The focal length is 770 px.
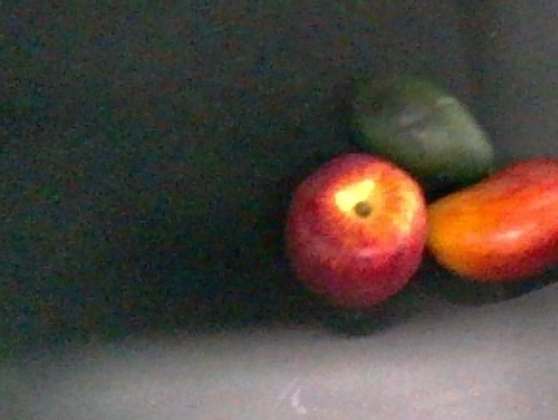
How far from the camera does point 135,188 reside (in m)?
0.48

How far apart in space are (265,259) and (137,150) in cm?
10.9

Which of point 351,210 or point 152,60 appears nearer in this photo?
point 351,210

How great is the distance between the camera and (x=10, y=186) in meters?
0.49

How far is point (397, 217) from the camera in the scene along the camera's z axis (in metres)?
0.40

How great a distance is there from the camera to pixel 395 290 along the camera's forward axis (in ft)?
1.35

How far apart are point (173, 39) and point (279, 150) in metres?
0.11

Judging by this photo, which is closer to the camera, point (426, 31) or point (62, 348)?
point (62, 348)

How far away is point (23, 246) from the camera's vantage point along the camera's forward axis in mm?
466

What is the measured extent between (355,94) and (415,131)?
48mm

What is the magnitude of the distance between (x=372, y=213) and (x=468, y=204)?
0.06m

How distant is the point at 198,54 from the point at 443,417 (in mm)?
287

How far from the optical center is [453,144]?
44.5 centimetres

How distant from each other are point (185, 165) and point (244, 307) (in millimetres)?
101

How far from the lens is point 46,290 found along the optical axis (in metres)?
0.45

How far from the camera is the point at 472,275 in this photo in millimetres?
426

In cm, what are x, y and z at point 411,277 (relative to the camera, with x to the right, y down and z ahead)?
(7.9, 4.0, 45.0)

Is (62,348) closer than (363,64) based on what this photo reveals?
Yes

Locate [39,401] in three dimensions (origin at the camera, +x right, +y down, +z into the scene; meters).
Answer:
(-0.126, 0.102, 0.420)

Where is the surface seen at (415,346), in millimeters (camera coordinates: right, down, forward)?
(78, 78, 430)

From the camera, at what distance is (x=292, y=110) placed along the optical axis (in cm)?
51.1
